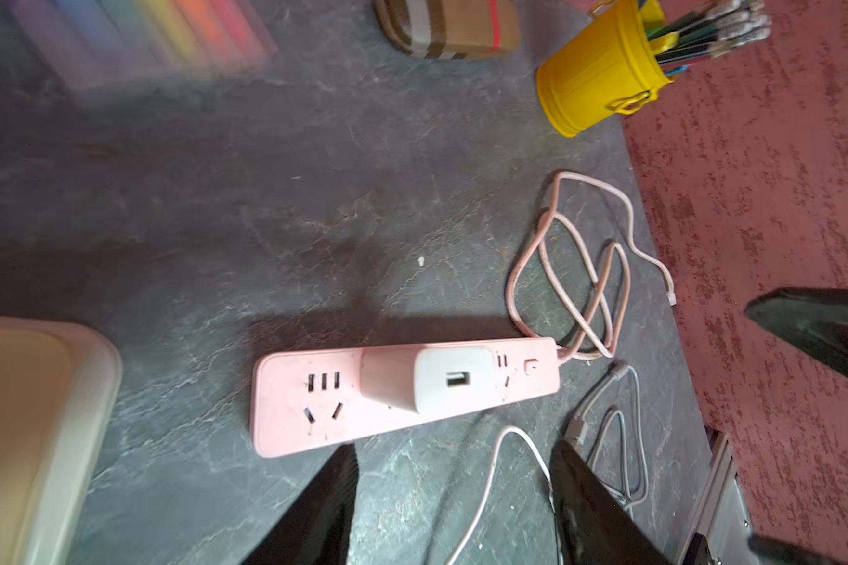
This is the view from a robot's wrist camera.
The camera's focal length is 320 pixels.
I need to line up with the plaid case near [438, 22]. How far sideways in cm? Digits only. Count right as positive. -1.1
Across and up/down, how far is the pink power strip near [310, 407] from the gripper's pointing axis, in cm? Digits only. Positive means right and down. -7.0, 3.9
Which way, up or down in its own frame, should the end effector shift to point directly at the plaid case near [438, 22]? up
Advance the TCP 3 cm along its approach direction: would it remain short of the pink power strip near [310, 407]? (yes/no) yes
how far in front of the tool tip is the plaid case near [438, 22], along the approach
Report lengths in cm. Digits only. 25.1
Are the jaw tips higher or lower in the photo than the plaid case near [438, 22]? lower
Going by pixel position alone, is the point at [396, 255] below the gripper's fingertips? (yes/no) no
